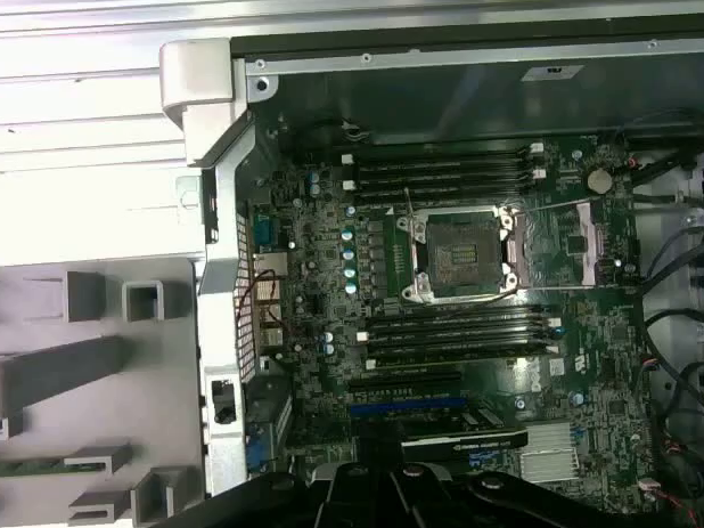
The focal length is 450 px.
Question: Is the spot at (215, 411) nearer to the point the photo was taken from than the spot at (238, 22)? Return a boolean.
Answer: true

Question: How far does the camera sit from the spot at (54, 457)? In centimeters, please. Round it. Digits only.
Answer: 36

Question: How far does the spot at (180, 192) lie from the point of view of this shot? In centimeters, please. Round it. Digits only.
Answer: 22

Question: Less than 60 centimeters between the lens and the spot at (635, 476)? Return a boolean.
Answer: true

Question: Find out if the spot at (100, 240) is farther than 26 centimeters from the camera
Return a boolean.
Answer: true

Question: How far from the camera would you say the spot at (164, 267) is? In centimeters, please. Round it. Digits only.
Answer: 37

Question: In the actual world, the spot at (164, 267) is how far from the spot at (635, 476)? In centimeters, please. Round it. Digits only.
Answer: 42

